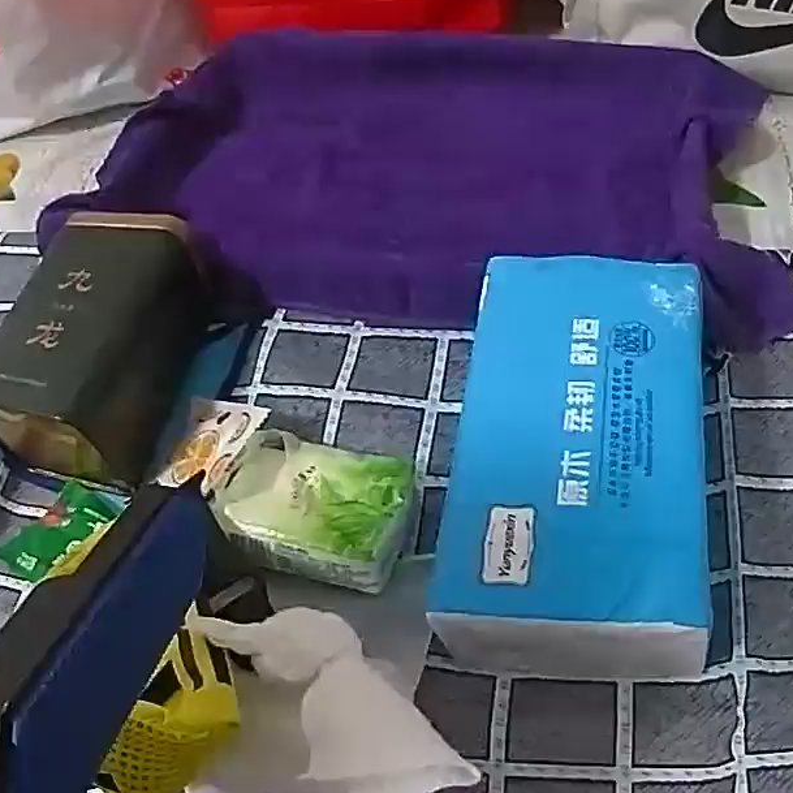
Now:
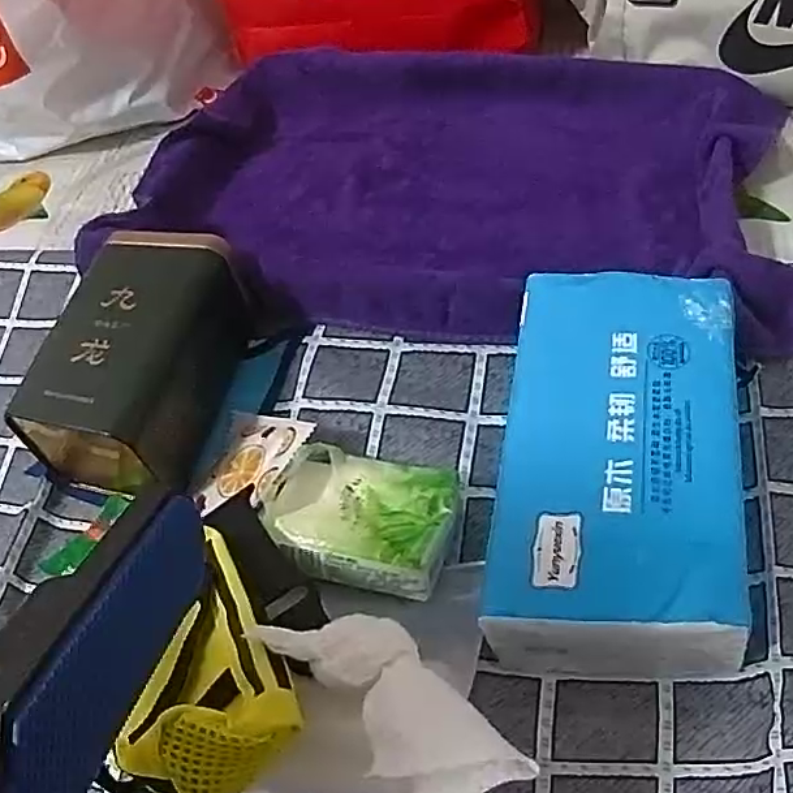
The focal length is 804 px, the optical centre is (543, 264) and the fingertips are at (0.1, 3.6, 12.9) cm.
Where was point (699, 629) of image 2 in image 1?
[658, 629]
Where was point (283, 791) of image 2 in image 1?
[228, 787]
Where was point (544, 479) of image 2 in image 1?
[498, 470]
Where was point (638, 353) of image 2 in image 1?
[599, 340]
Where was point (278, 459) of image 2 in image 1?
[230, 445]
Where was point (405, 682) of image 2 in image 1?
[345, 680]
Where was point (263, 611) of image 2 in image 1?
[207, 602]
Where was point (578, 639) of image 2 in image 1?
[533, 637]
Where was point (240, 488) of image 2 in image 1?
[191, 475]
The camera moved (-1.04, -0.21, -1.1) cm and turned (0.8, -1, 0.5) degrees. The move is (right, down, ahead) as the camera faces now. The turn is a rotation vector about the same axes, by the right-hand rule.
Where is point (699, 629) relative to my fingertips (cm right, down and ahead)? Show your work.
Match in image 1: (658, 629)
Lens distortion: too large to triangulate
Depth: about 23.2 cm
Right of the camera: about 4.9 cm
Down from the camera: about 11.5 cm
From the fingertips = (right, down, depth) - fingertips = (4.9, 11.5, 23.2) - (0.1, 3.6, 12.9) = (4.8, 7.9, 10.3) cm
Would the fingertips close on that exact spot? no
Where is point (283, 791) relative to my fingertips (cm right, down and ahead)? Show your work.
Match in image 1: (228, 787)
Lens distortion: too large to triangulate
Depth: about 22.0 cm
Right of the camera: about -8.9 cm
Down from the camera: about 17.9 cm
From the fingertips = (right, down, depth) - fingertips = (-8.9, 17.9, 22.0) - (0.1, 3.6, 12.9) = (-9.0, 14.3, 9.1) cm
Would the fingertips close on that exact spot? no
